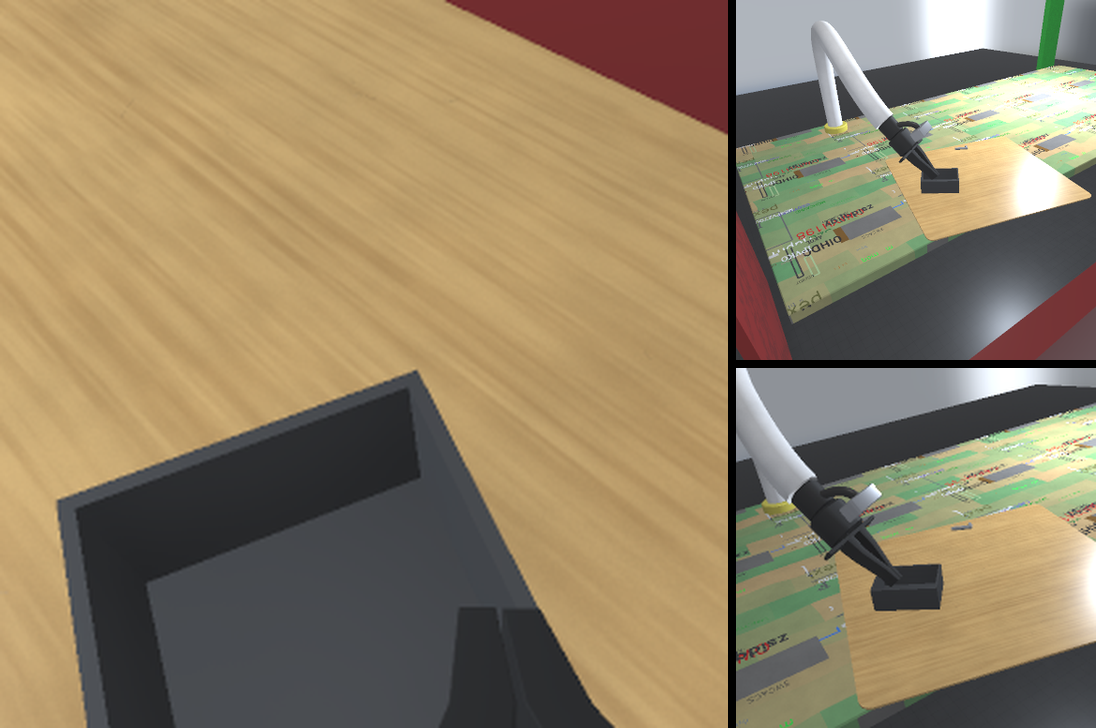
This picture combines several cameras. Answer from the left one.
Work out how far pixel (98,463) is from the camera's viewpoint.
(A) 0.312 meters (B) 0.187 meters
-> B
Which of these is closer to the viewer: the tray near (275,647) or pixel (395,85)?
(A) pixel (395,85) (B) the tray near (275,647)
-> B
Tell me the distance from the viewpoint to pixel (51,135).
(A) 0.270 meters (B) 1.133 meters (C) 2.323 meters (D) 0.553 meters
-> A
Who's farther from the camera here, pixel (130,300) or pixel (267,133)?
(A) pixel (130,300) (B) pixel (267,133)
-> B
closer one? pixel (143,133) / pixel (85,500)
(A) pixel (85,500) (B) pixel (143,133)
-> A
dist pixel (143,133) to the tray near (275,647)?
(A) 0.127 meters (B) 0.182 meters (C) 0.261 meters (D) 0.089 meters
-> B
